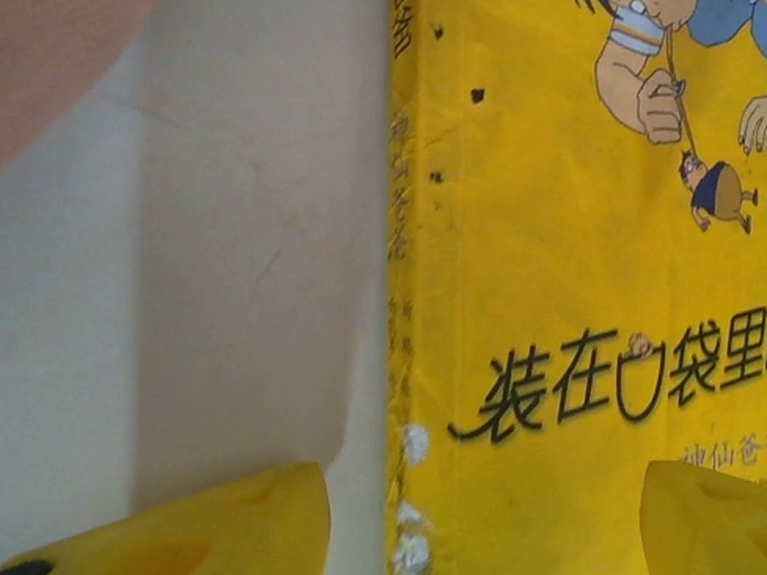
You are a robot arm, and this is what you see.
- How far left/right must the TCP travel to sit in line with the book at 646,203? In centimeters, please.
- 3.1 cm to the right.
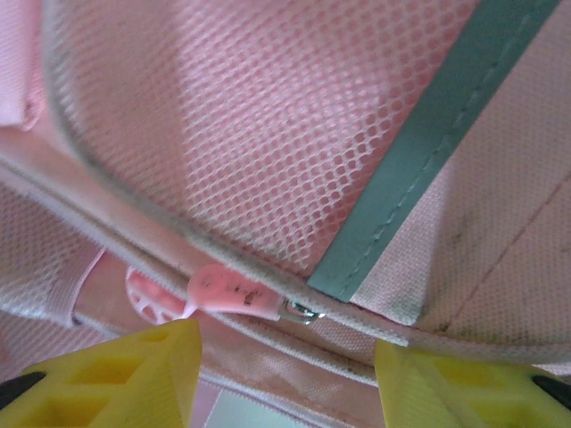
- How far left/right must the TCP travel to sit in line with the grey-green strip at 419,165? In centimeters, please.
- 2.6 cm to the right.
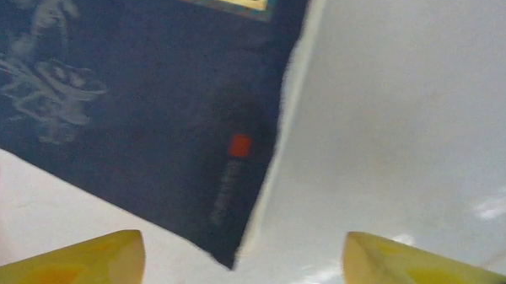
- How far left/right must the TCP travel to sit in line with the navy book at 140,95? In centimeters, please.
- 3.7 cm to the left.
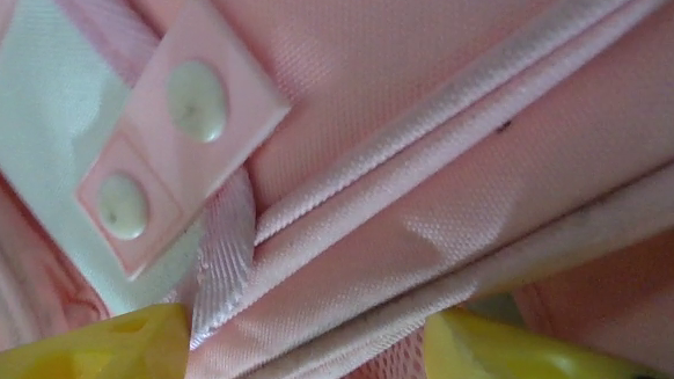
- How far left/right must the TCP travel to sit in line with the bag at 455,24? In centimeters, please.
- 2.2 cm to the right.
